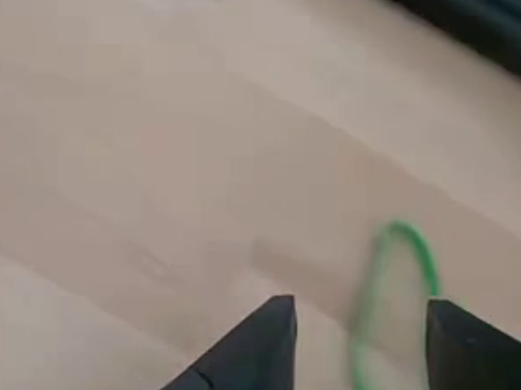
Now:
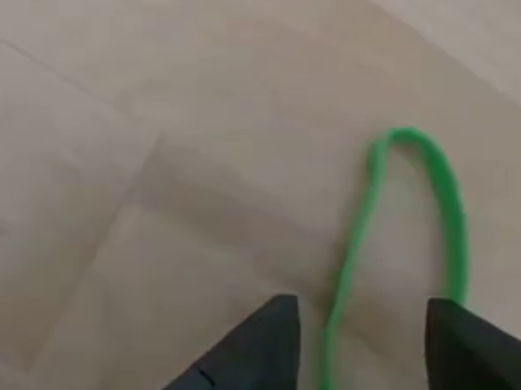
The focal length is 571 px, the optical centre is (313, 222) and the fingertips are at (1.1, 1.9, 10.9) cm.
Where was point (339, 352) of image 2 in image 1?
[367, 361]
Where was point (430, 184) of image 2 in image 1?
[416, 256]
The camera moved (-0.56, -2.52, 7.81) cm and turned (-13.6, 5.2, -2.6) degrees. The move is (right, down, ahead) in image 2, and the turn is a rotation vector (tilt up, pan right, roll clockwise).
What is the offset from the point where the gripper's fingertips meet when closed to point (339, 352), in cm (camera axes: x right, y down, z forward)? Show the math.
Match in image 1: (367, 361)
Lens distortion: small
With the camera's turn undone = (367, 361) rotated by (13.6, -5.2, 2.6) degrees = (311, 224)
Parallax in y = 224 − 352 = -128 px
Pixels from centre = 224 − 222 = 2 px
Depth = (focal length × move down − pixels from centre × move ahead) / parallax = (571 × (-2.52) − 2 × 7.81) / (-128) = (-1438.92 − 15.62) / (-128) = -1454.54 / (-128) = 11.4 cm
Right of the camera = (x − centre x) × depth / focal length = (339 − 313) × 11.4 / 571 = 0.5 cm
Down from the camera = (y − centre y) × depth / focal length = (352 − 222) × 11.4 / 571 = 2.6 cm
Offset = (right, down, depth) − fingertips = (0.5, 2.6, 11.4) − (1.1, 1.9, 10.9) = (-0.6, 0.7, 0.5) cm
Between the fingers? yes
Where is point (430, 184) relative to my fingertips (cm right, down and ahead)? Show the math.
Match in image 1: (416, 256)
Lens distortion: small
With the camera's turn undone = (416, 256) rotated by (13.6, -5.2, 2.6) degrees = (365, 123)
Parallax in x = 365 − 430 = -65 px
Pixels from centre = 365 − 313 = 52 px
Depth = (focal length × move right − pixels from centre × move ahead) / parallax = (571 × (-0.56) − 52 × 7.81) / (-65) = (-319.76 − 406.12) / (-65) = -725.88 / (-65) = 11.2 cm
Right of the camera = (x − centre x) × depth / focal length = (430 − 313) × 11.2 / 571 = 2.3 cm
Down from the camera = (y − centre y) × depth / focal length = (184 − 222) × 11.2 / 571 = -0.7 cm
Offset = (right, down, depth) − fingertips = (2.3, -0.7, 11.2) − (1.1, 1.9, 10.9) = (1.2, -2.6, 0.3) cm
Between the fingers? no
